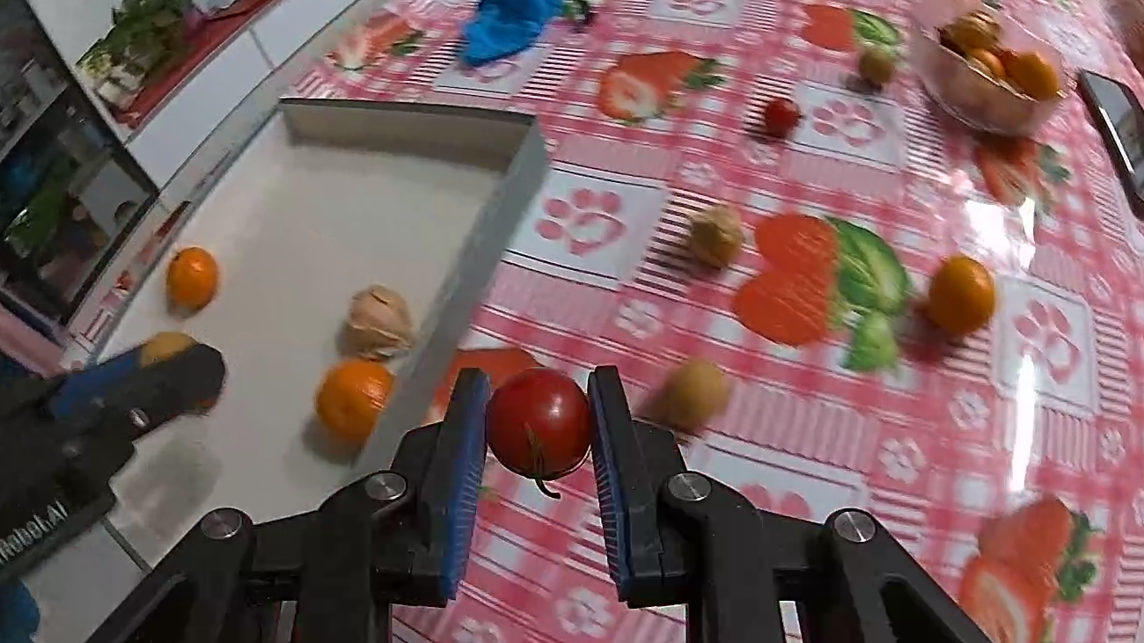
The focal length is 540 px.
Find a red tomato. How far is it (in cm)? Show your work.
Pixel: (539, 419)
Edges: (508, 470), (572, 379)
Apparent span = sqrt((572 - 508)^2 + (470 - 379)^2) = 111 px
Physical span ≈ 2.4 cm
Distance = focal length * physical span / apparent span = 540 * 2.4 / 111 = 11.7 cm
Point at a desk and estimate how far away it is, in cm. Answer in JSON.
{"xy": [972, 390], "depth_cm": 17.1}
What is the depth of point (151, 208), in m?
1.294
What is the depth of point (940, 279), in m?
0.186
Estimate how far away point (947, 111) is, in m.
0.269
